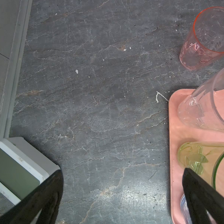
Operator: Going 2 in along the direction the fingers point: short of the white clock near x=12, y=170 still? Write 1 for yes and 0 for no.
Robot: 1
Operator: sideways move needed to align with the white clock near x=12, y=170 (inches)? Number only. Positive means right.
Robot: -8.2
